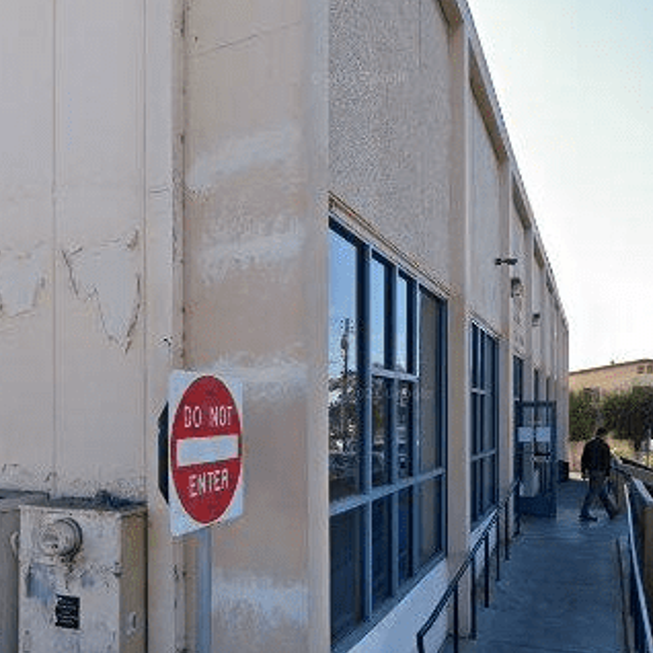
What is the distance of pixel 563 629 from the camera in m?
6.72

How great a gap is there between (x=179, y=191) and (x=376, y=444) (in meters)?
2.30

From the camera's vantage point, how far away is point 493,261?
10.3 m

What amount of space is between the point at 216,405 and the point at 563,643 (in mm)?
5120

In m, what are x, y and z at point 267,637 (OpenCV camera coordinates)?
(-0.26, 1.40, 3.14)

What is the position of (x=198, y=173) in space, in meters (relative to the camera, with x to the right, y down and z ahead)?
(-0.60, -0.70, 3.57)

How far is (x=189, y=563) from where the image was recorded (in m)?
3.32

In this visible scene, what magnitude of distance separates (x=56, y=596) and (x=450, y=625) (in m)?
4.22

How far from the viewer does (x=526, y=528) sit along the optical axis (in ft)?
42.6

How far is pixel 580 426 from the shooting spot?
3996 centimetres

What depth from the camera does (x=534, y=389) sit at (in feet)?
55.8

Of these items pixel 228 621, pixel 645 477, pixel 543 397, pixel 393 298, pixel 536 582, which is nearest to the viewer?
pixel 228 621

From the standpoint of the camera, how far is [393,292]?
211 inches

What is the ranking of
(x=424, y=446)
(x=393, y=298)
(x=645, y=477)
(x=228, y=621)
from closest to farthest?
1. (x=228, y=621)
2. (x=393, y=298)
3. (x=424, y=446)
4. (x=645, y=477)

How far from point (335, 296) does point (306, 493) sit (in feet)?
4.51

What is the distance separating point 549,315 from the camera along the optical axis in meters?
22.9

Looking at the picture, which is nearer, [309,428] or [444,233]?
[309,428]

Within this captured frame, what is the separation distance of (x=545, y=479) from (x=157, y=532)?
41.9 feet

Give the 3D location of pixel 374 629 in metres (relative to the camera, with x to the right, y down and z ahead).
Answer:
(0.31, 1.92, 4.40)

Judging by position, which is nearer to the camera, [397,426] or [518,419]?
[397,426]

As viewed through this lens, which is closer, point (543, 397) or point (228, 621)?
point (228, 621)

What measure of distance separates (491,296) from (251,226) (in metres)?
7.08

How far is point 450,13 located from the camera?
7482 mm
